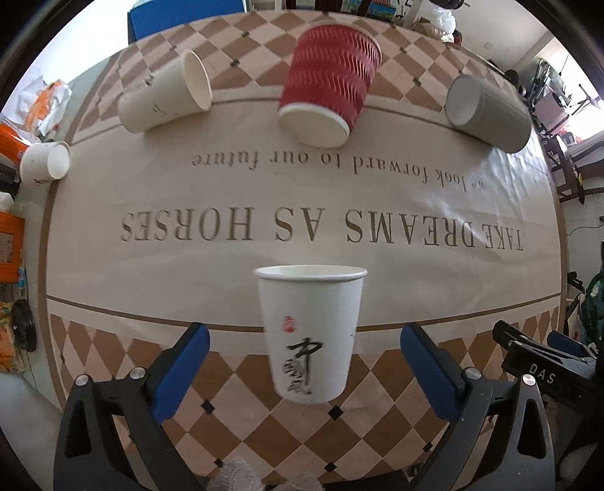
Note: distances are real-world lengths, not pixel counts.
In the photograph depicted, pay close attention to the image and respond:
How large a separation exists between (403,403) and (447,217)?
0.197 m

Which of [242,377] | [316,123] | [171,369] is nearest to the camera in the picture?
[171,369]

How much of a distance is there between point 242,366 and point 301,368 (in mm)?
81

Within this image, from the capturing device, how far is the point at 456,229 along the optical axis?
0.674 feet

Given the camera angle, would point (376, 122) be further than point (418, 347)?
Yes

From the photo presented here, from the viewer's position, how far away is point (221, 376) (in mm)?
180

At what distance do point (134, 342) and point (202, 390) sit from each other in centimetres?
8.5

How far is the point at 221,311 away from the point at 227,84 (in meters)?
0.249

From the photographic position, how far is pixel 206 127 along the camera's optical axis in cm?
20.0

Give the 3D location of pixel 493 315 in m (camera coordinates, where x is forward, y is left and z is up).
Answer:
(0.202, -0.227, -0.071)

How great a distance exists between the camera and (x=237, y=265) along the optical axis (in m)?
0.190

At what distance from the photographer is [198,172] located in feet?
0.640

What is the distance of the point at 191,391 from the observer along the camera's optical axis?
0.176 metres

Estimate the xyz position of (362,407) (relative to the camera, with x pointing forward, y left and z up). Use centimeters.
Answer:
(18.4, -5.7, -14.6)

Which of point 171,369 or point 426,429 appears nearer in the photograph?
point 171,369

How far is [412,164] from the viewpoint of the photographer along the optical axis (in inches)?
8.26

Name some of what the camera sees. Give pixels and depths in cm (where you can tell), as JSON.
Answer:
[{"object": "red cup", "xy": [328, 87], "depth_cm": 14.1}, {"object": "cloth", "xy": [302, 211], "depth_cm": 19.7}, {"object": "grey cup", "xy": [489, 111]}, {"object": "cream cup", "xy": [165, 94], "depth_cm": 14.5}]

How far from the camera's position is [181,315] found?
0.599ft
